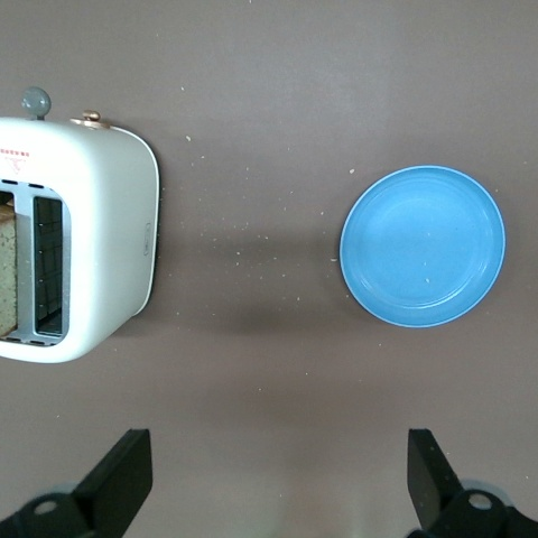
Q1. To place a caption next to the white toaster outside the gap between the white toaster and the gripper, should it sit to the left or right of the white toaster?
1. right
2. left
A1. 2

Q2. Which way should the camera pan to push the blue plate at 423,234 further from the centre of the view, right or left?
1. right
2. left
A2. 2

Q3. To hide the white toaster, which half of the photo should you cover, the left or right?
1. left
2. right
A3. 1

